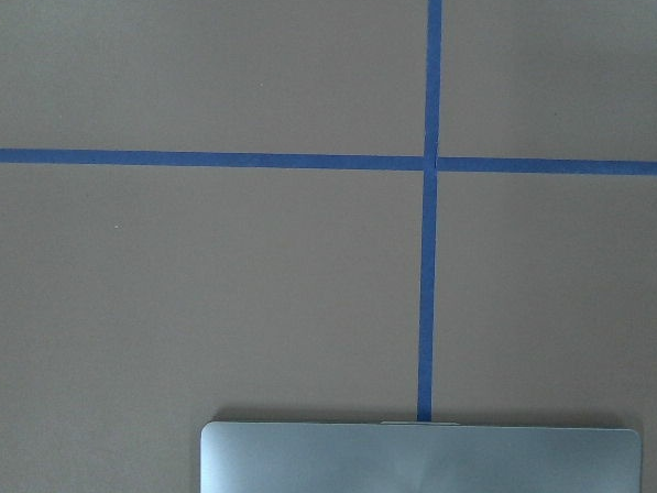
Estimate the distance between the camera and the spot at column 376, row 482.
I'd say 36 cm.
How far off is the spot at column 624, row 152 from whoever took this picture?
Estimated at 36 cm.
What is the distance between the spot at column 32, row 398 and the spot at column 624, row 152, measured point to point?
About 46 cm apart.
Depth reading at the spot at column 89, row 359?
Looks like 37 cm.
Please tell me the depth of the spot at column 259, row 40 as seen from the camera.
Approximately 36 cm.
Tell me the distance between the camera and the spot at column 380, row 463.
The spot at column 380, row 463 sits about 36 cm away.
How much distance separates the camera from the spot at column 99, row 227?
37 cm or so.
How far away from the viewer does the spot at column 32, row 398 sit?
I'd say 38 cm.
